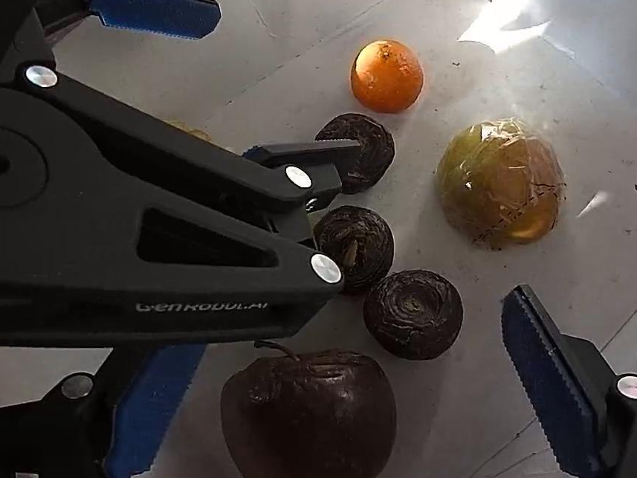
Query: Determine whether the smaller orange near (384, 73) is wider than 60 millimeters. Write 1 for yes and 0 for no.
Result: 0
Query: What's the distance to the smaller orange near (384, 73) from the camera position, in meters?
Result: Roughly 0.231 meters.
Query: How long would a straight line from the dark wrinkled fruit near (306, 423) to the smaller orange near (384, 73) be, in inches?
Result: Roughly 6.6 inches.
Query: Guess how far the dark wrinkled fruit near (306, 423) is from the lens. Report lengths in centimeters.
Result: Roughly 13.6 centimeters.
